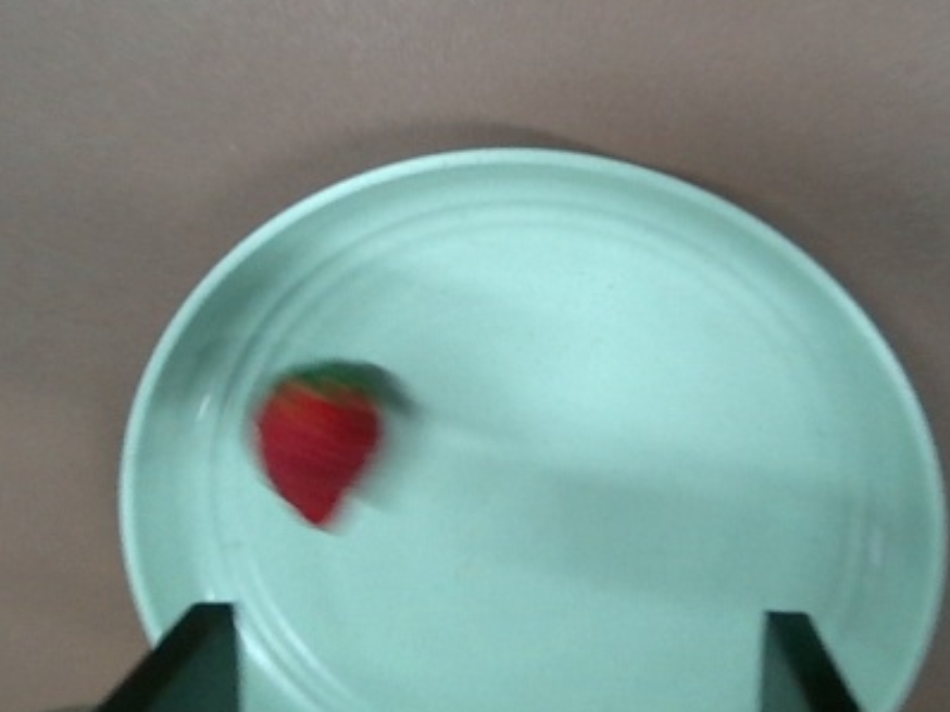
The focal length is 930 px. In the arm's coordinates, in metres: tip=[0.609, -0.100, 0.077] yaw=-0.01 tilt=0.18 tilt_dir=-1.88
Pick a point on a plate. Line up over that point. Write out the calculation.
Plate: at (696, 451)
Going straight down, the gripper lands at: (535, 479)
Gap right in the picture ≈ 0.041 m
Gap up in the picture ≈ 0.008 m
Picture right, in the arm's axes = (cos(yaw), sin(yaw)) = (cos(-0.01), sin(-0.01)) = (1.000, -0.010)
Picture up, in the arm's axes = (-sin(yaw), cos(yaw)) = (0.010, 1.000)
Move = gap right · picture right + gap up · picture up = 0.041 · (1.000, -0.010) + 0.008 · (0.010, 1.000) = (0.041, 0.008) m
New position = tip + move = (0.609, -0.100) + (0.041, 0.008) = (0.650, -0.092) m
Distance to move = √(0.041² + 0.008²) = 0.042 m
Lined up already (within 0.02 m)? 0.042 ≥ 0.02, so no
